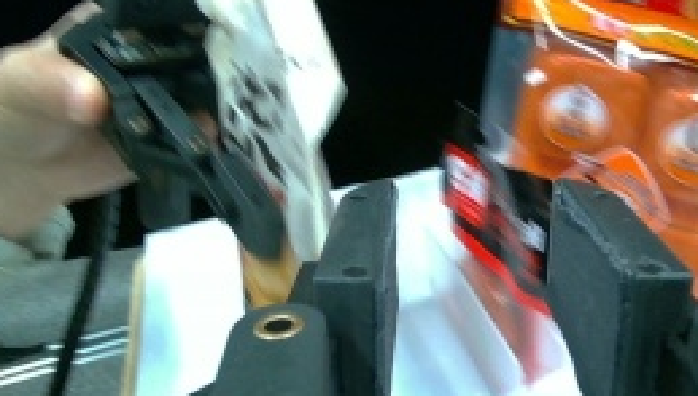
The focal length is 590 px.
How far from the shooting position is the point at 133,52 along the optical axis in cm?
24.1

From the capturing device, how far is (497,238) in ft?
0.940

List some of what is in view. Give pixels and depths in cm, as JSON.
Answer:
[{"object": "orange bag", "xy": [688, 36], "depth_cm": 28.4}]

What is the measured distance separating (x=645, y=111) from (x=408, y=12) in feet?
2.678

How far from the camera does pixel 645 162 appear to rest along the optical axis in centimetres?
30.6

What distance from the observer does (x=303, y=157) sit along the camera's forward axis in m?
0.164

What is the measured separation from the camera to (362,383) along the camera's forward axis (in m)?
0.075

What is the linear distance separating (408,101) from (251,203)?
38.95 inches

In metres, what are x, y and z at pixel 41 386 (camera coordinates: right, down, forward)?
(-0.643, 0.400, 1.339)

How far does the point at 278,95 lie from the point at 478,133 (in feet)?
0.499

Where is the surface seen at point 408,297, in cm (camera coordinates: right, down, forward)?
(4.1, 6.8, 39.8)

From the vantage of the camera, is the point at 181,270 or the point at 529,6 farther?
the point at 181,270

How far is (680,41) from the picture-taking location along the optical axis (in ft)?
0.938

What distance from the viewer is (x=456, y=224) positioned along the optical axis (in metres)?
0.319

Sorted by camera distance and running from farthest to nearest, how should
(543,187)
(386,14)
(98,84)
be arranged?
(386,14) → (543,187) → (98,84)

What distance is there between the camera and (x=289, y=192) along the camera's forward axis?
181 millimetres

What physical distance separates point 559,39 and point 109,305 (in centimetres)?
142.5

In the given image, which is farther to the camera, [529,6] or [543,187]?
[529,6]
